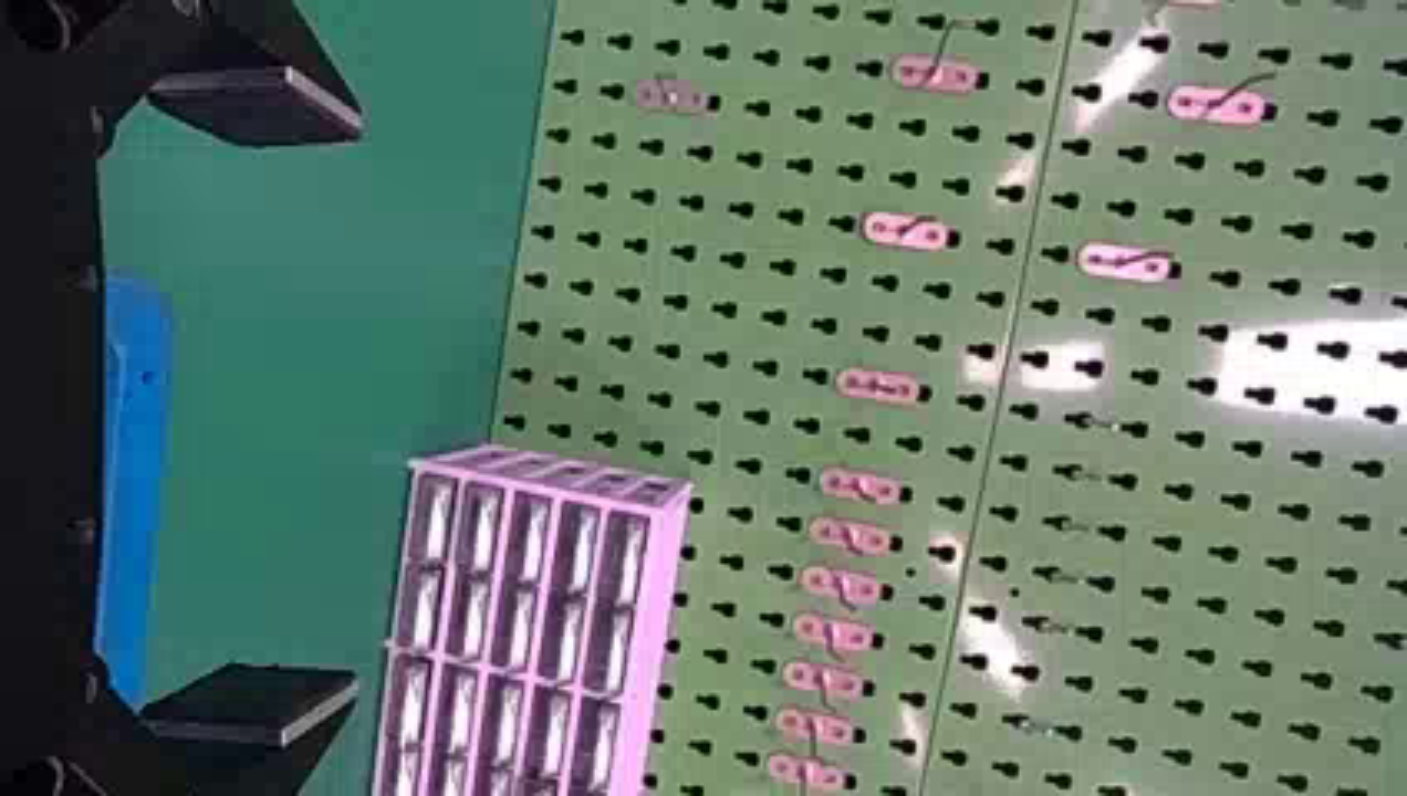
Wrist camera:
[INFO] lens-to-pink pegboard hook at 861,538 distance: 705 millimetres
